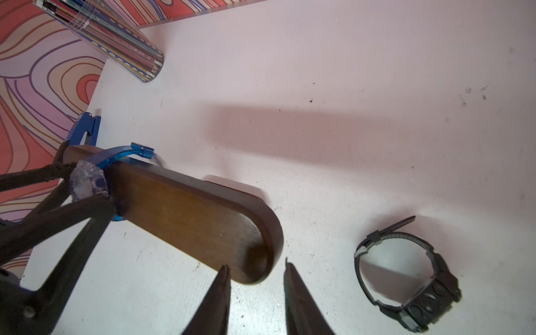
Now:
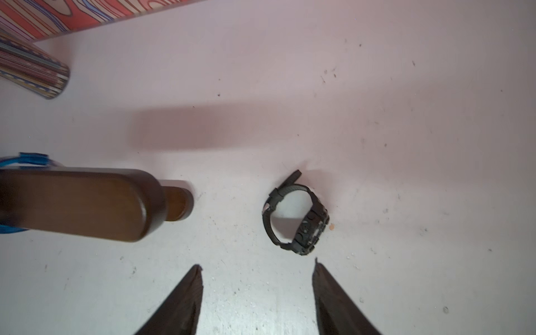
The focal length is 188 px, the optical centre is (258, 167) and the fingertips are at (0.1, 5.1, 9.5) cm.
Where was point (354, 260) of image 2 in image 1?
out of view
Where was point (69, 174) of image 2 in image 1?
[187, 188]
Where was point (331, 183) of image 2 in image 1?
[456, 242]
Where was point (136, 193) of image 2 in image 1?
[260, 236]
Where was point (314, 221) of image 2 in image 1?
[444, 299]
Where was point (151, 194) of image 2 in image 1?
[273, 239]
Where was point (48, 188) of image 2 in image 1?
[161, 195]
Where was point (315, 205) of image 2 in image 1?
[443, 275]
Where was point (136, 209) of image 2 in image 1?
[256, 253]
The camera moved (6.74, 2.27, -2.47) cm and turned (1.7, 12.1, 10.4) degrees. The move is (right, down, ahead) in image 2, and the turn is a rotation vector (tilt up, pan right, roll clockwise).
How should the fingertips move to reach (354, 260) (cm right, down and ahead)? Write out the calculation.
Match in image 1: out of view, so can't triangulate
Depth by eye ≈ 22.2 cm
Right of the camera ≈ 11.4 cm
Down from the camera ≈ 10.3 cm
From the fingertips = (right, down, depth) − fingertips = (11.4, 10.3, 22.2) − (0.1, 5.1, 9.5) = (11.3, 5.2, 12.7) cm
Would closing now pinch that exact spot? no
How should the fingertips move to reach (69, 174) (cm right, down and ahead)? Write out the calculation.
Match in image 1: (187, 188)
Lens distortion: small
With the camera's turn undone = (187, 188) rotated by (-1.7, -12.1, -10.4) degrees = (143, 214)
Disparity in x = 143 − 69 = 74 px
Pixels from centre = 143 − 258 = -115 px
Depth = (focal length × move right − pixels from centre × move ahead) / disparity = (188 × 6.74 − (-115) × (-2.47)) / 74 = (1267.12 − 284.05) / 74 = 983.07 / 74 = 13.3 cm
Right of the camera = (x − centre x) × depth / focal length = (69 − 258) × 13.3 / 188 = -13.4 cm
Down from the camera = (y − centre y) × depth / focal length = (174 − 167) × 13.3 / 188 = 0.5 cm
From the fingertips = (right, down, depth) − fingertips = (-13.4, 0.5, 13.3) − (0.1, 5.1, 9.5) = (-13.5, -4.6, 3.8) cm
Would closing now pinch that exact spot? no
